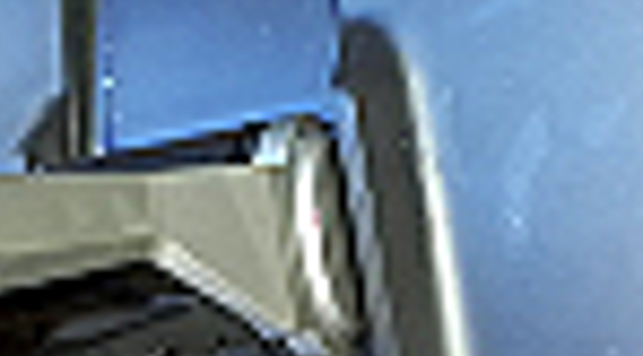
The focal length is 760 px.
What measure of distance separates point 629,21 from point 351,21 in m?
0.143

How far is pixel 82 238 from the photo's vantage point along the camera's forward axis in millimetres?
239

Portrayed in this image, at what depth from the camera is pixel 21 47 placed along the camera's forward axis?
0.511 meters

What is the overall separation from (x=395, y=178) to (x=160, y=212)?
0.569ft

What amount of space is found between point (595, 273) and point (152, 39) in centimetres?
31.4

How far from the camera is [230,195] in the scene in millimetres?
323

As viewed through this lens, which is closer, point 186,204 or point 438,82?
point 186,204

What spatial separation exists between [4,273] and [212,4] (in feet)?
1.088

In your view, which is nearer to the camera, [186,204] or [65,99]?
[186,204]

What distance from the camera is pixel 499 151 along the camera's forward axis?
40.7cm

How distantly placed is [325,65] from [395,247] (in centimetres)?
12.5

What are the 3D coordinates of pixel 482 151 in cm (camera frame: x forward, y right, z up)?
(41.0, 8.4, 1.4)

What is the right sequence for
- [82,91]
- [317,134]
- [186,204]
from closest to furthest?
1. [186,204]
2. [317,134]
3. [82,91]

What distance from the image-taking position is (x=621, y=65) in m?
0.394

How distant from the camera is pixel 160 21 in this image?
51.3 cm

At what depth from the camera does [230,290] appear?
0.309 metres

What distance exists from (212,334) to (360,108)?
0.567ft

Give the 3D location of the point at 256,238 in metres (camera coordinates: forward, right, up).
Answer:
(0.333, -0.029, -0.027)

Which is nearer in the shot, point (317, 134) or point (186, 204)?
point (186, 204)

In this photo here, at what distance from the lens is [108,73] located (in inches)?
20.46

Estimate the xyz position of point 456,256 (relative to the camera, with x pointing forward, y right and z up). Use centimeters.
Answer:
(40.8, 7.0, -4.1)

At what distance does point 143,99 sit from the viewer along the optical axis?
0.505 meters

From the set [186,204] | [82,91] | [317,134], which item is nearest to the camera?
[186,204]
